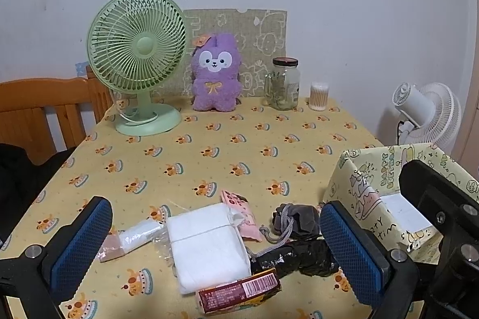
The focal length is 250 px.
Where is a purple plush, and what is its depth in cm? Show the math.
Location: (215, 62)
Edge pixels: (194, 73), (238, 72)
Span in the image = √((238 - 194)² + (73 - 72)²) = 44 px
True span ≈ 12.2 cm
Depth = focal length · true span / span in the image = 250 · 12.2 / 44 = 69.3 cm
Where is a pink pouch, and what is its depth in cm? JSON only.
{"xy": [249, 230], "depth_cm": 29.2}
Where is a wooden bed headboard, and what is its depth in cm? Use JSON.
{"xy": [10, 108], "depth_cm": 73.8}
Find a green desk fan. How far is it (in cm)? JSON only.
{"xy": [136, 36], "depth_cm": 44.0}
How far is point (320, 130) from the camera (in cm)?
56.5
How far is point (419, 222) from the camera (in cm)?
26.2
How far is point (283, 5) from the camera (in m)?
0.677
